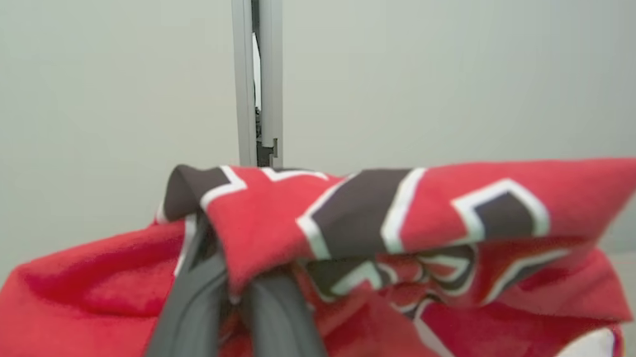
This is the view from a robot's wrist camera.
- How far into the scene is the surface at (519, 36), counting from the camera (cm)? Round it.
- It's 81 centimetres away.
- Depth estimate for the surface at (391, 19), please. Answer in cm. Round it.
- 71 centimetres.
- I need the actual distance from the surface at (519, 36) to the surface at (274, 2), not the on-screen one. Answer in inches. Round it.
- 18 inches or so.
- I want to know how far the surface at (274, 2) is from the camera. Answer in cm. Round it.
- Around 64 centimetres.
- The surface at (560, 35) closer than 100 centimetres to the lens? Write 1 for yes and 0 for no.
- 1
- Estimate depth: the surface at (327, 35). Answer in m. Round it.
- It's 0.68 metres away.
